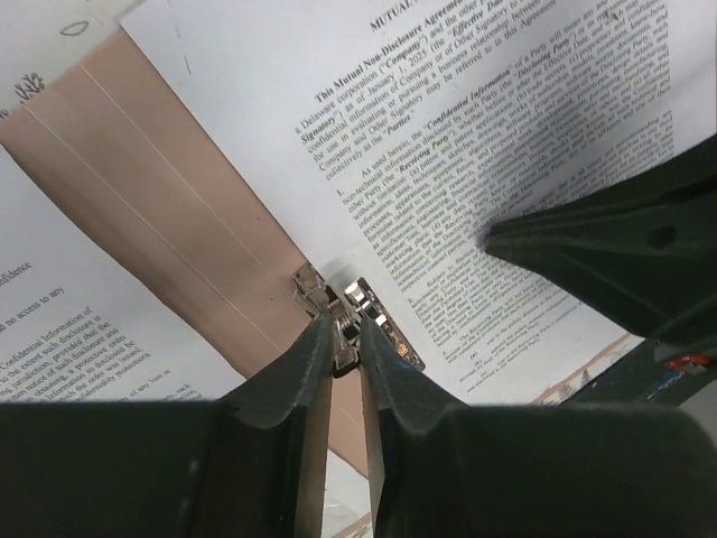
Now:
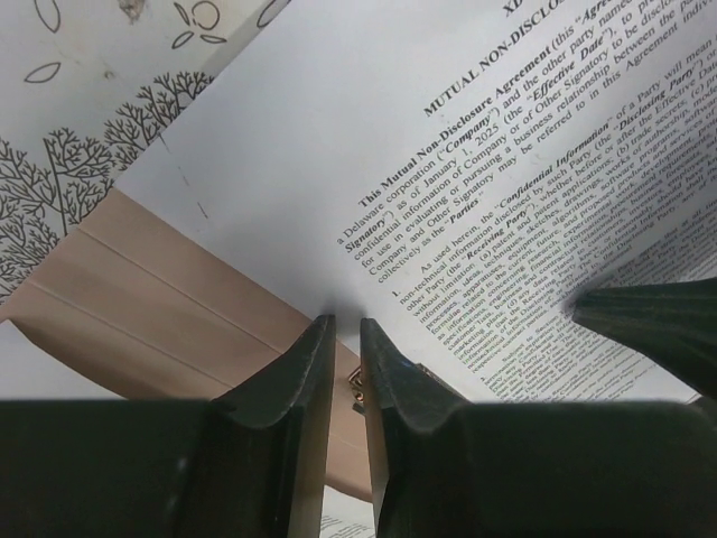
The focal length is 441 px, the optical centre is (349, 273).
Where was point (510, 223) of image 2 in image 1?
[435, 145]
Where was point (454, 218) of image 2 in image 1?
[390, 129]
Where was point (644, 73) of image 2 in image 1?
[534, 33]
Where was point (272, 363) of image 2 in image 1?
on the gripper
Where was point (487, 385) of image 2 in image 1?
[414, 308]
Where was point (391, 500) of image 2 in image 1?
on the gripper
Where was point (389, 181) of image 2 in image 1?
[340, 82]
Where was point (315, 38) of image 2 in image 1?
out of view
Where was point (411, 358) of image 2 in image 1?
[349, 264]
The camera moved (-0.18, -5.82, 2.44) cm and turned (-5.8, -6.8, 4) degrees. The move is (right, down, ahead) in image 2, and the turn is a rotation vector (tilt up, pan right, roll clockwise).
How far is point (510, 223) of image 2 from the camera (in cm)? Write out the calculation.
Match in image 1: (435, 145)
Lens distortion: small
With the camera's turn undone = (435, 145) rotated by (5.8, 6.8, -4) degrees = (484, 82)
Disparity in y = 82 - 223 = -141 px
Pixels from centre = 82 - 273 = -191 px
Depth = (focal length * move down - pixels from centre * move ahead) / disparity = (441 * (-5.82) - (-191) * 2.44) / (-141) = (-2566.62 - (-466.04)) / (-141) = -2100.58 / (-141) = 14.9 cm
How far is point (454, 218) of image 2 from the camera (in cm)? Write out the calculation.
Match in image 1: (390, 129)
Lens distortion: small
With the camera's turn undone = (390, 129) rotated by (5.8, 6.8, -4) degrees = (434, 70)
Disparity in y = 70 - 218 = -148 px
Pixels from centre = 70 - 273 = -203 px
Depth = (focal length * move down - pixels from centre * move ahead) / disparity = (441 * (-5.82) - (-203) * 2.44) / (-148) = (-2566.62 - (-495.32)) / (-148) = -2071.3 / (-148) = 14.0 cm
